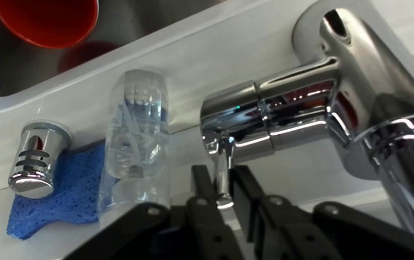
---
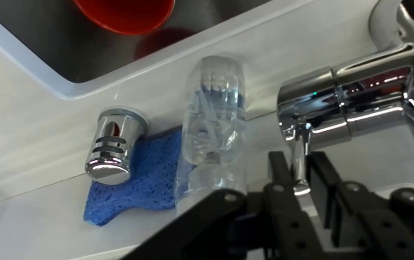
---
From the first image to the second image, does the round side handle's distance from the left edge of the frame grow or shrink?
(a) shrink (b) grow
(b) grow
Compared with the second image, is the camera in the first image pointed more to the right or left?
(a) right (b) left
(a) right
